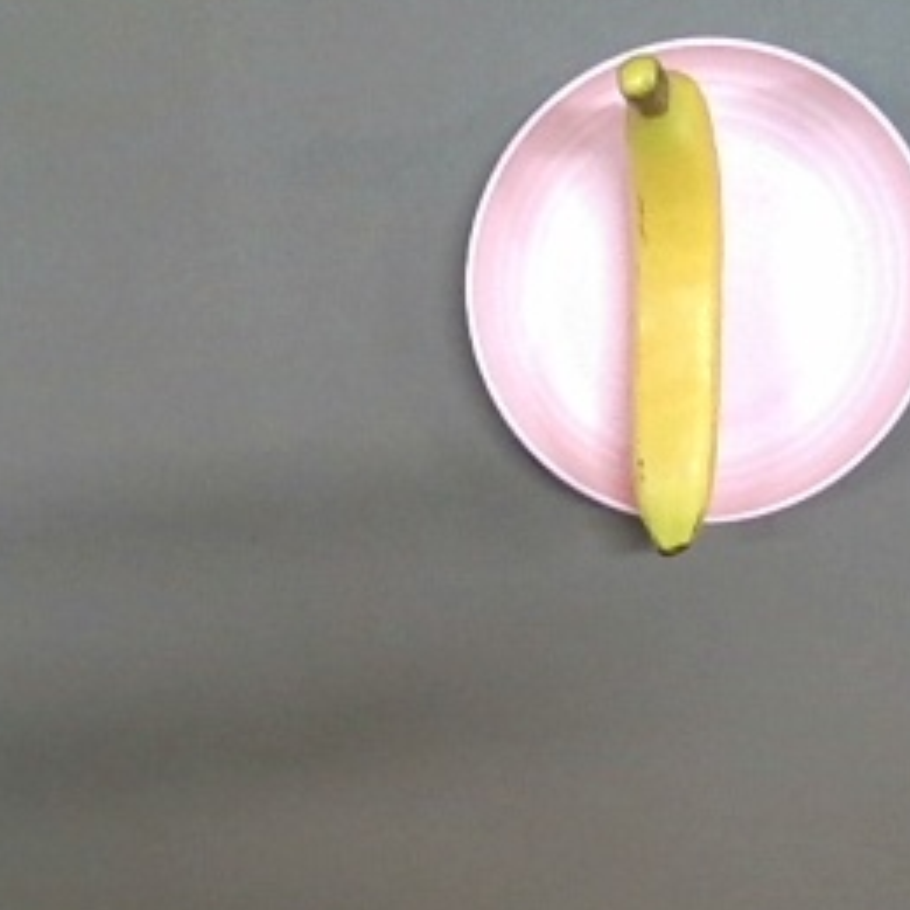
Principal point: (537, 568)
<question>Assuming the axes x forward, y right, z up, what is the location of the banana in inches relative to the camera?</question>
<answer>(19.5, 2.0, 6.3)</answer>
